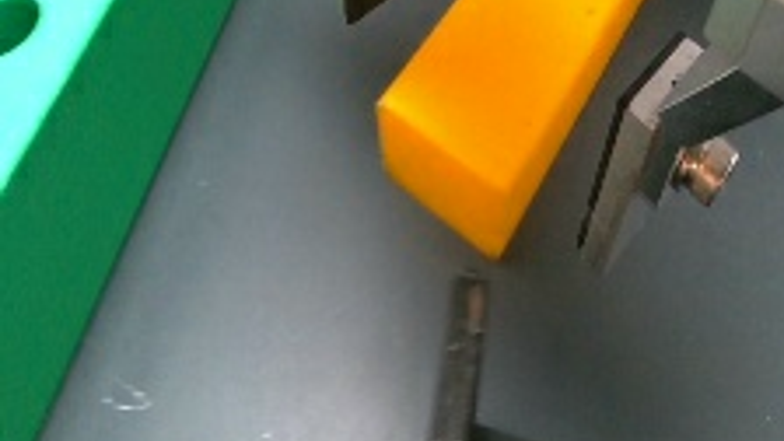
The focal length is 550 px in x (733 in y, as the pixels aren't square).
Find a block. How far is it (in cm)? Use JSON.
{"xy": [477, 117], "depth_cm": 17.4}
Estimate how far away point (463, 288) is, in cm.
10.3
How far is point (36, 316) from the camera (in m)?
0.160
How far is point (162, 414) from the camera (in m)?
0.168
